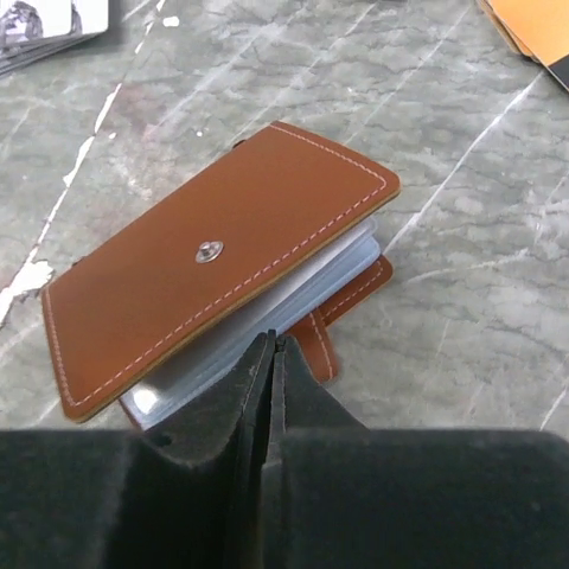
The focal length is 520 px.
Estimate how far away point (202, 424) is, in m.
0.082
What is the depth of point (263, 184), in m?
0.161
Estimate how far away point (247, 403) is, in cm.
9.3
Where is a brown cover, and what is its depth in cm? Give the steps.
Location: (286, 192)
Edges: (52, 362), (347, 148)
Apparent span = √((347 − 52)² + (362 − 148)²) = 364 px
Real span ≈ 10.4 cm
Distance = focal length × real span ÷ apparent span = 520 × 10.4 ÷ 364 = 14.9 cm
